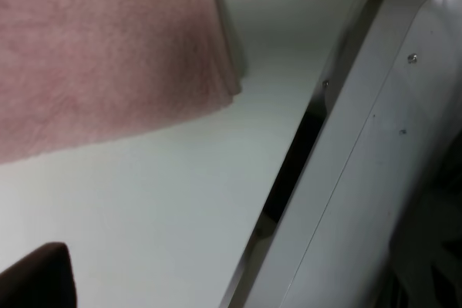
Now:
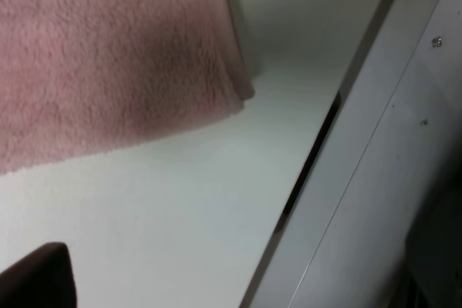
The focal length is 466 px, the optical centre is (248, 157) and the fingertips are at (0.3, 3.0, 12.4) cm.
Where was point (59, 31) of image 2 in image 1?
[80, 37]
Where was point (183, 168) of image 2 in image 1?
[179, 156]
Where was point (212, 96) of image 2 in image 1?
[205, 92]
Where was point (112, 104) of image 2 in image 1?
[121, 98]
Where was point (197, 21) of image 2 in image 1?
[193, 30]
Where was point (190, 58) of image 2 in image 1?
[187, 60]
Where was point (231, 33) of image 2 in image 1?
[222, 39]
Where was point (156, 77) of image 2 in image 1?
[158, 76]
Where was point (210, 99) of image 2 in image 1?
[203, 95]
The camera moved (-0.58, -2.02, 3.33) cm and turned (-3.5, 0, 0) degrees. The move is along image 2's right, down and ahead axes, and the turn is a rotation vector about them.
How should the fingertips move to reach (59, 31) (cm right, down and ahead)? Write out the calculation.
Same point in image 1: (80, 37)
Lens distortion: small
With the camera's turn undone = (80, 37) rotated by (3.5, 0, 0) degrees = (77, 6)
Disparity in y = 6 - 31 = -25 px
Pixels from centre = 6 - 157 = -151 px
Depth = (focal length × move down - pixels from centre × move ahead) / disparity = (466 × (-2.02) - (-151) × 3.33) / (-25) = (-941.32 - (-502.83)) / (-25) = -438.49 / (-25) = 17.5 cm
Right of the camera = (x - centre x) × depth / focal length = (59 - 248) × 17.5 / 466 = -7.1 cm
Down from the camera = (y - centre y) × depth / focal length = (31 - 157) × 17.5 / 466 = -4.7 cm
Offset = (right, down, depth) - fingertips = (-7.1, -4.7, 17.5) - (0.3, 3.0, 12.4) = (-7.4, -7.7, 5.1) cm
Between the fingers? no
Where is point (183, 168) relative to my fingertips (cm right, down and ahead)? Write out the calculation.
Same point in image 1: (179, 156)
Lens distortion: small
With the camera's turn undone = (179, 156) rotated by (3.5, 0, 0) degrees = (179, 127)
Disparity in y = 127 - 168 = -41 px
Pixels from centre = 127 - 157 = -30 px
Depth = (focal length × move down - pixels from centre × move ahead) / disparity = (466 × (-2.02) - (-30) × 3.33) / (-41) = (-941.32 - (-99.9)) / (-41) = -841.42 / (-41) = 20.5 cm
Right of the camera = (x - centre x) × depth / focal length = (183 - 248) × 20.5 / 466 = -2.9 cm
Down from the camera = (y - centre y) × depth / focal length = (168 - 157) × 20.5 / 466 = 0.5 cm
Offset = (right, down, depth) - fingertips = (-2.9, 0.5, 20.5) - (0.3, 3.0, 12.4) = (-3.2, -2.5, 8.1) cm
Between the fingers? no
